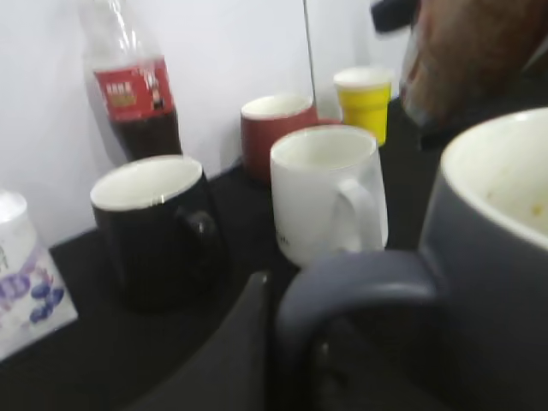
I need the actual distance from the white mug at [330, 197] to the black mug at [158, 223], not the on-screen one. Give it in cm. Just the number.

11.5

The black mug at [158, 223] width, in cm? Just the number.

7.9

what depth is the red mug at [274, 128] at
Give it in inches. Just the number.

16.7

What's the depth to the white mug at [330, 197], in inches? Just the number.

11.3

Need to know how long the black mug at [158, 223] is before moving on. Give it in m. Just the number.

0.118

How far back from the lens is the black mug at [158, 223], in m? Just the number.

0.277

